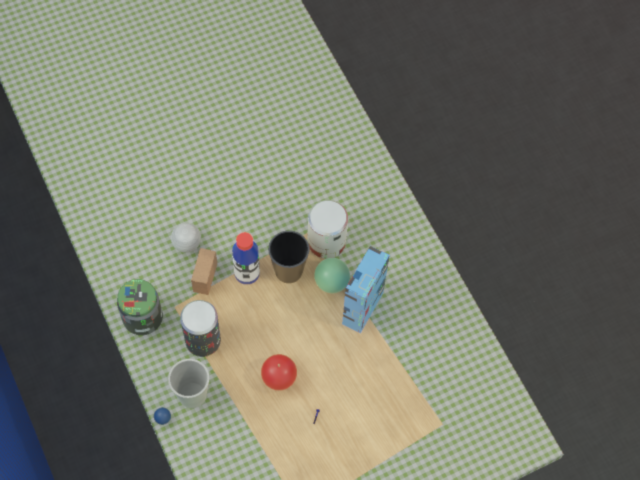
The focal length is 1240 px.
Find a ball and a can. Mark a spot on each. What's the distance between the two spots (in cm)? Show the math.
Ball: pixel (186, 237), depth ≈ 232.5 cm
Can: pixel (327, 229), depth ≈ 227.5 cm
Difference across the image ≈ 26.5 cm
Depth difference = 232.5 − 227.5 = 5.0 cm
Distance = √(difference across the image² + depth difference²) = √(26.5² + 5.0²) = 27.0 cm
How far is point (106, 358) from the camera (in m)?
3.124
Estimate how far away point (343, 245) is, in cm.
235.2
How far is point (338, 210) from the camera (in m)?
2.293
